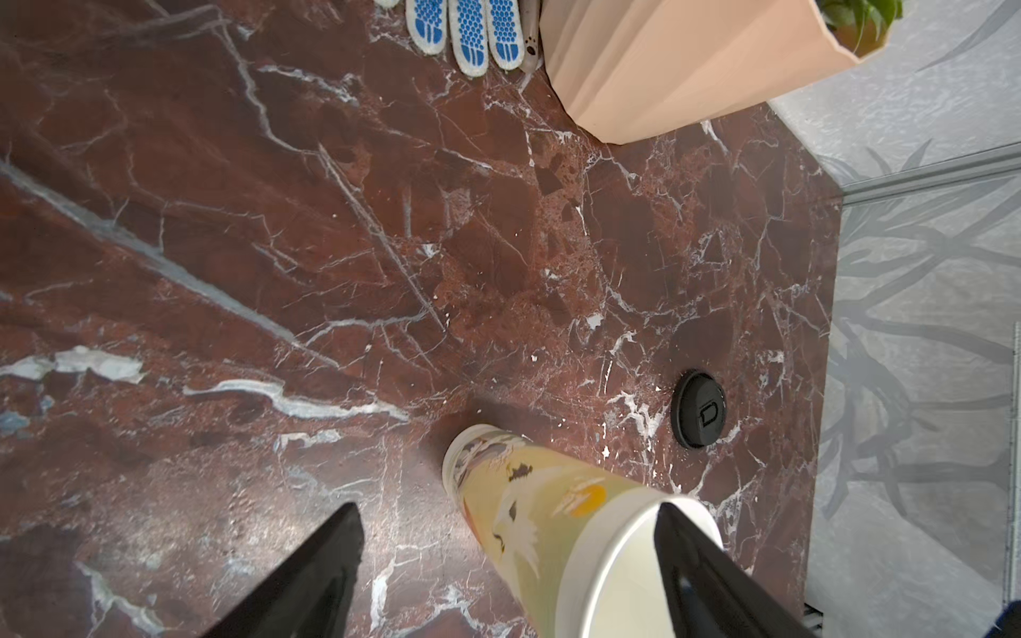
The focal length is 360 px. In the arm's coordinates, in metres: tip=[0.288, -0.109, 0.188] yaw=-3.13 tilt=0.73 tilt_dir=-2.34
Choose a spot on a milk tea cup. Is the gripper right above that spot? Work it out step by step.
Milk tea cup: pixel (559, 529)
Spot straight below the gripper: (370, 403)
Error right in the picture ≈ 0.048 m
Error up in the picture ≈ -0.032 m
Picture right, in the arm's axes = (cos(yaw), sin(yaw)) = (cos(-3.13), sin(-3.13)) = (-1.000, -0.012)
Picture up, in the arm's axes = (-sin(yaw), cos(yaw)) = (0.012, -1.000)
Move = error right × picture right + error up × picture up = 0.048 × (-1.000, -0.012) + (-0.032) × (0.012, -1.000) = (-0.048, 0.031) m
New position = tip + move = (0.288, -0.109) + (-0.048, 0.031) = (0.240, -0.078) m
Distance to move = √((-0.048)² + 0.031²) = 0.057 m
Lined up (within 0.02 m)? 0.057 ≥ 0.02, so no
